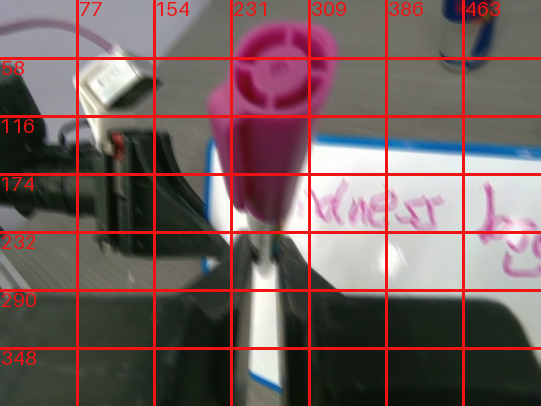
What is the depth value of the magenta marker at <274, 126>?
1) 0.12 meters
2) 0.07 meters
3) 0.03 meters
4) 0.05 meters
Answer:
4
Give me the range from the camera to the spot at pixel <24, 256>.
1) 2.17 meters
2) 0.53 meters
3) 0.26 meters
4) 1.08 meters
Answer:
2
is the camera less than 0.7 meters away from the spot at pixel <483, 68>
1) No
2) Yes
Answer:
2
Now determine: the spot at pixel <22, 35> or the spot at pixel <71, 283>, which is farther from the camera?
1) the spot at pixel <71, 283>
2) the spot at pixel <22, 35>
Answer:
2
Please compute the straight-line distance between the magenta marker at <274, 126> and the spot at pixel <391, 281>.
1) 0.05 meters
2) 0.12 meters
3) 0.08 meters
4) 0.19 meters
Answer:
4
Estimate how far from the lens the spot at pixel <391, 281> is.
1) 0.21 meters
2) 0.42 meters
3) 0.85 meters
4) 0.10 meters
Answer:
1
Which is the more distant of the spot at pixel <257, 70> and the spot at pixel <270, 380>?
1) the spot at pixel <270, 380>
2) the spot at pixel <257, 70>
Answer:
1
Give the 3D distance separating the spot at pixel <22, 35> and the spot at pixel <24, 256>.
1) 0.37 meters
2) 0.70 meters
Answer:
1
